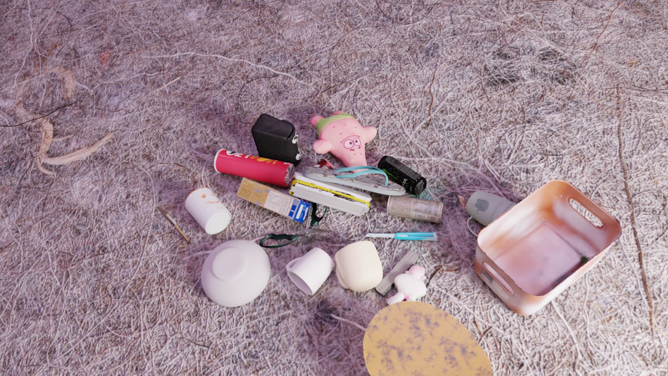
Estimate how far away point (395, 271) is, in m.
1.133
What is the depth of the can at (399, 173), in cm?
126.6
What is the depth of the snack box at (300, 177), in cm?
128.7
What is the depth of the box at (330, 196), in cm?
122.0
